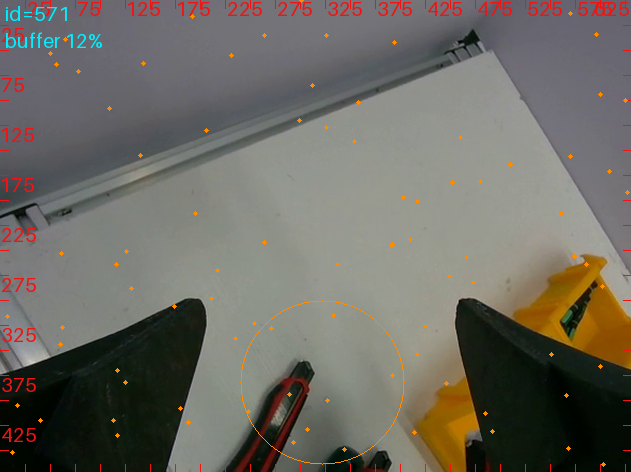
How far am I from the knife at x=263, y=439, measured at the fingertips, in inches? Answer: 10.3 inches
